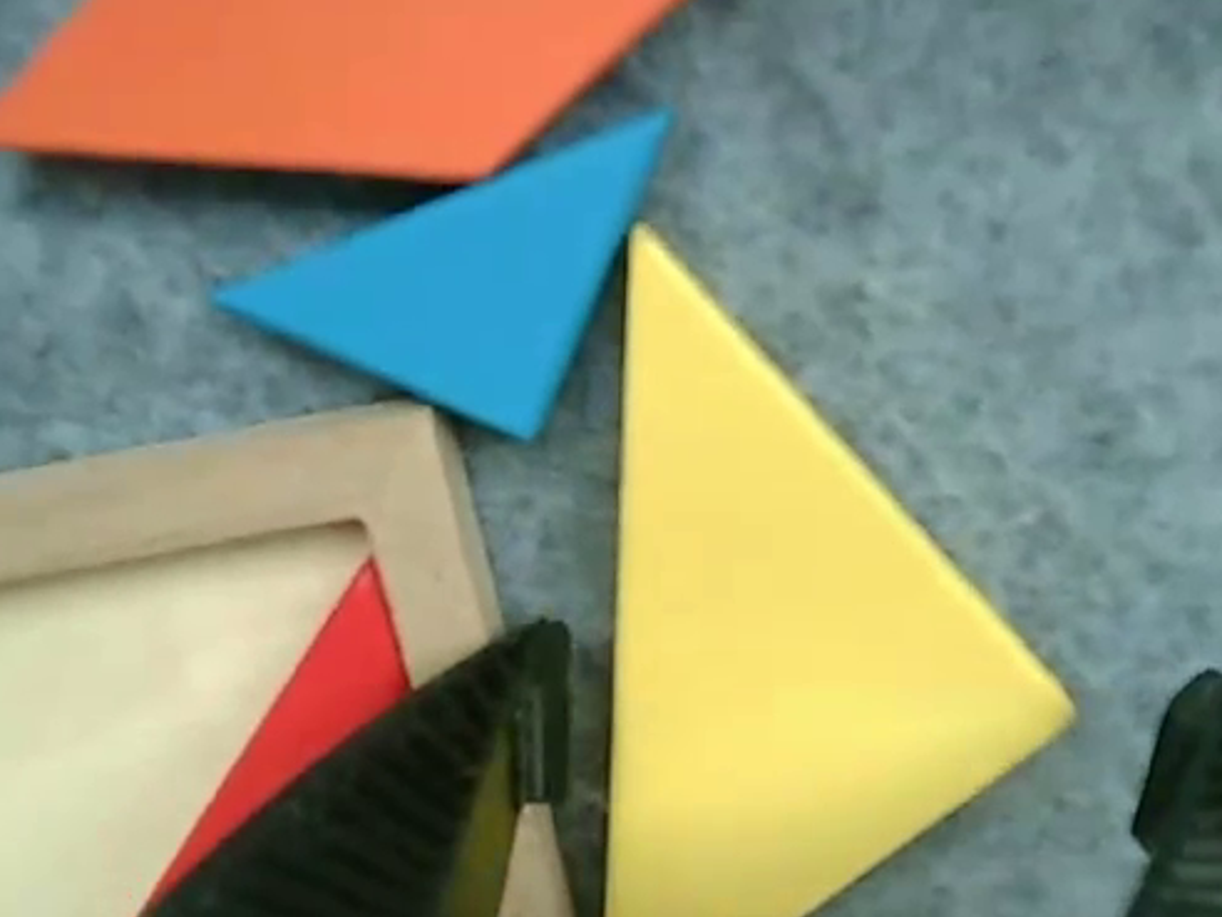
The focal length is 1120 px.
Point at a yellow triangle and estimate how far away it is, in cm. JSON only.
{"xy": [820, 692], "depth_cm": 12.0}
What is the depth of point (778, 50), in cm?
10.8
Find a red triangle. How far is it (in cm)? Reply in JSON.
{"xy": [351, 679], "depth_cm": 12.0}
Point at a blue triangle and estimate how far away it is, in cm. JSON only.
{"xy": [460, 296], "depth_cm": 10.8}
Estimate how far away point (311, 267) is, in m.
0.108
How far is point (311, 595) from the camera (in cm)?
12.3
